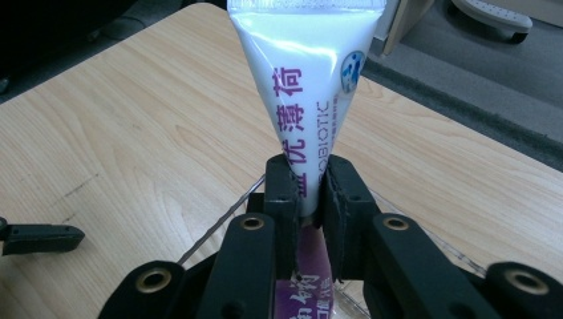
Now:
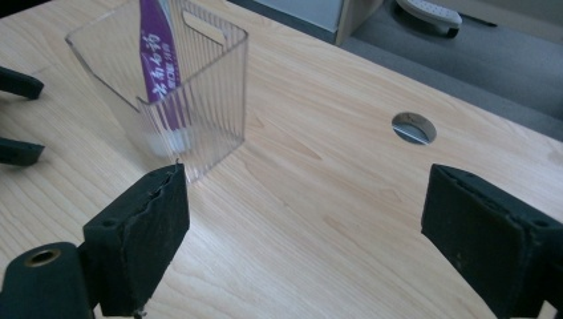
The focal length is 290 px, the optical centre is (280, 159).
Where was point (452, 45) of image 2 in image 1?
[518, 53]
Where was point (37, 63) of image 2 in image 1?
[73, 173]
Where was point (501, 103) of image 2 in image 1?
out of view
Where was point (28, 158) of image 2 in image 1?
moved
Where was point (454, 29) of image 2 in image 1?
[521, 34]
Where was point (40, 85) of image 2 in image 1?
[79, 236]
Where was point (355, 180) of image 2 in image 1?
out of view
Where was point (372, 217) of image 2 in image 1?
out of view
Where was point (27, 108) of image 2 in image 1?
[61, 269]
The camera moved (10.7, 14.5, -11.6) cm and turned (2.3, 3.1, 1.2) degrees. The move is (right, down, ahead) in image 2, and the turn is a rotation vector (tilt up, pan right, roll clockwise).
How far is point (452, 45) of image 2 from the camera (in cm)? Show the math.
Match in image 1: (518, 53)
Lens distortion: small
Corrected for the turn = (518, 53) rotated by (-2.3, -3.1, -1.2) degrees = (488, 66)
Parallax in x = 488 − 452 = 36 px
Pixels from centre = 488 − 280 = 208 px
Depth = (focal length × move right − pixels from centre × move ahead) ÷ parallax = (290 × 10.7 − 208 × (-11.6)) ÷ 36 = (3103 − (-2412.8)) ÷ 36 = 5515.8 ÷ 36 = 153.2 cm
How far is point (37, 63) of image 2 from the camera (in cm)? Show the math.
Match in image 1: (73, 173)
Lens distortion: small
Corrected for the turn = (73, 173) rotated by (-2.3, -3.1, -1.2) degrees = (48, 190)
Parallax in y = 190 − 63 = 127 px
Pixels from centre = 190 − 159 = 31 px
Depth = (focal length × move down − pixels from centre × move ahead) ÷ parallax = (290 × 14.5 − 31 × (-11.6)) ÷ 127 = (4205 − (-359.6)) ÷ 127 = 4564.6 ÷ 127 = 35.9 cm
